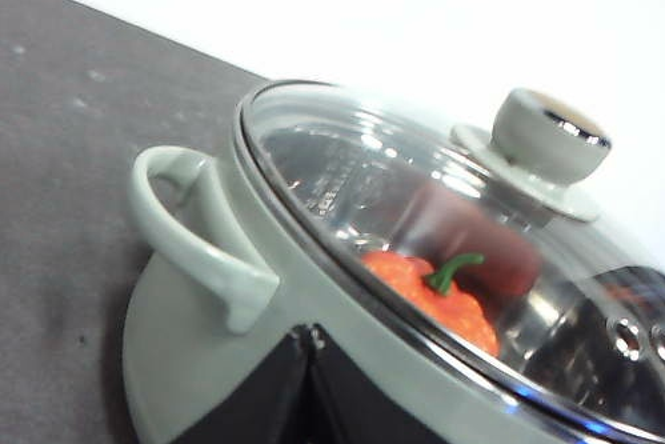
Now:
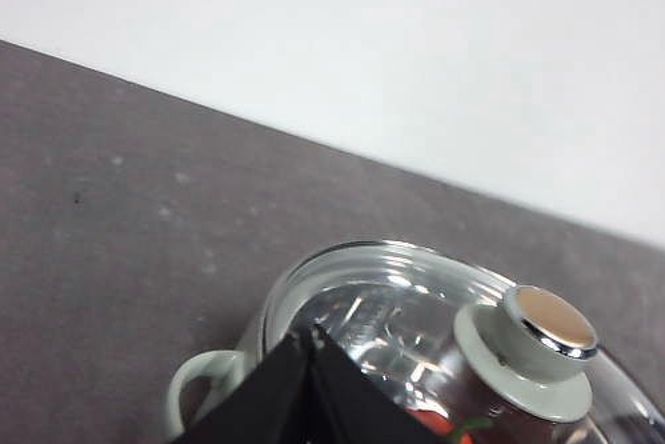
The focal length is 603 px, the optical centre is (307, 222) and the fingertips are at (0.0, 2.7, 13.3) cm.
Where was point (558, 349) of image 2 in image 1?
[578, 135]
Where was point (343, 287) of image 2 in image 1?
[306, 137]
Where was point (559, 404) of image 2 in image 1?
[570, 203]
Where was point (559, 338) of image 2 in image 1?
[577, 124]
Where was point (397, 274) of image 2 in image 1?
[363, 133]
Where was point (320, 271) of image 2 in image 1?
[280, 111]
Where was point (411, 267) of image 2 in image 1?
[377, 127]
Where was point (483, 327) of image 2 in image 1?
[484, 136]
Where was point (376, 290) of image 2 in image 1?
[342, 148]
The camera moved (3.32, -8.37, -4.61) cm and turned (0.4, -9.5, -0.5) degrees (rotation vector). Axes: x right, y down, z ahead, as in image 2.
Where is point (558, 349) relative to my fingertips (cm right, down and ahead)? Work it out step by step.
Match in image 1: (578, 135)
Lens distortion: small
With the camera's turn undone = (578, 135) rotated by (-0.4, 9.5, 0.5) degrees = (710, 134)
Parallax in y = 134 - 349 = -215 px
Pixels from centre = 134 - 222 = -88 px
Depth = (focal length * move down - pixels from centre * move ahead) / parallax = (603 * (-8.37) - (-88) * (-4.61)) / (-215) = (-5047.11 - 405.68) / (-215) = -5452.79 / (-215) = 25.4 cm
Right of the camera = (x - centre x) * depth / focal length = (558 - 307) * 25.4 / 603 = 10.6 cm
Down from the camera = (y - centre y) * depth / focal length = (349 - 222) * 25.4 / 603 = 5.3 cm
From the fingertips = (right, down, depth) - fingertips = (10.6, 5.3, 25.4) - (0.0, 2.7, 13.3) = (10.6, 2.6, 12.1) cm
Is that point where the fingertips would close? no
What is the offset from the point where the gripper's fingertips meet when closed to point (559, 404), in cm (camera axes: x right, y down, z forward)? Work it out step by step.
Match in image 1: (570, 203)
Lens distortion: small
With the camera's turn undone = (570, 203) rotated by (-0.4, 9.5, 0.5) degrees = (700, 209)
Parallax in y = 209 - 404 = -195 px
Pixels from centre = 209 - 222 = -13 px
Depth = (focal length * move down - pixels from centre * move ahead) / parallax = (603 * (-8.37) - (-13) * (-4.61)) / (-195) = (-5047.11 - 59.93) / (-195) = -5107.04 / (-195) = 26.2 cm
Right of the camera = (x - centre x) * depth / focal length = (559 - 307) * 26.2 / 603 = 10.9 cm
Down from the camera = (y - centre y) * depth / focal length = (404 - 222) * 26.2 / 603 = 7.9 cm
From the fingertips = (right, down, depth) - fingertips = (10.9, 7.9, 26.2) - (0.0, 2.7, 13.3) = (10.9, 5.2, 12.9) cm
Is that point where the fingertips would close? no
